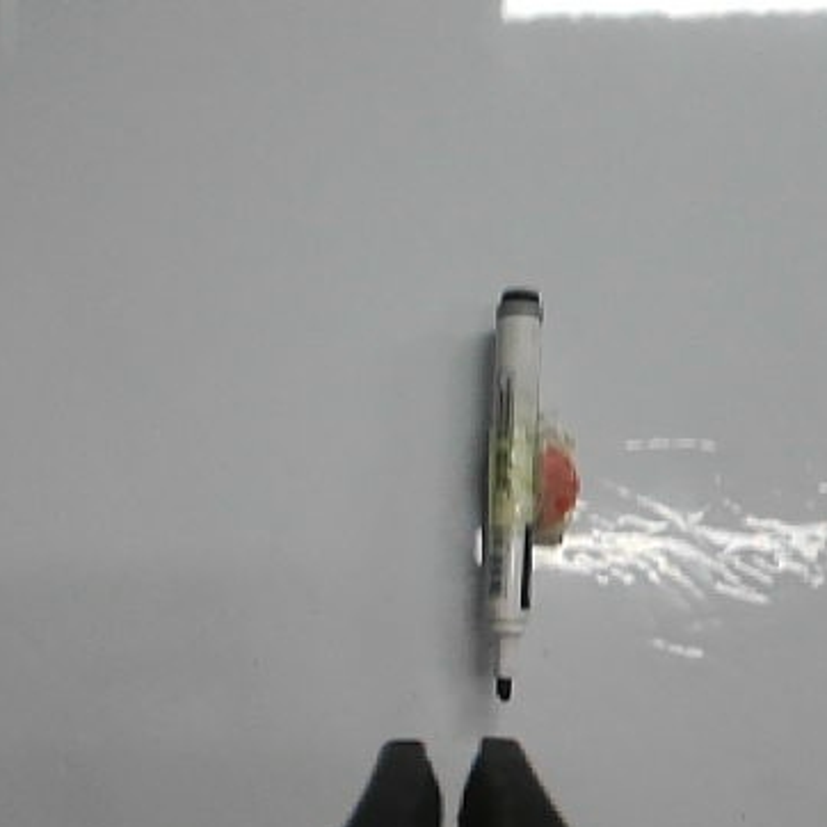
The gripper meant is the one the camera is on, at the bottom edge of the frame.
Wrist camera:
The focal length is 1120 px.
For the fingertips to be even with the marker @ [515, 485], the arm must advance twenty-four centimetres.
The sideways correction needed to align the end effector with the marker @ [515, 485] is two centimetres right.
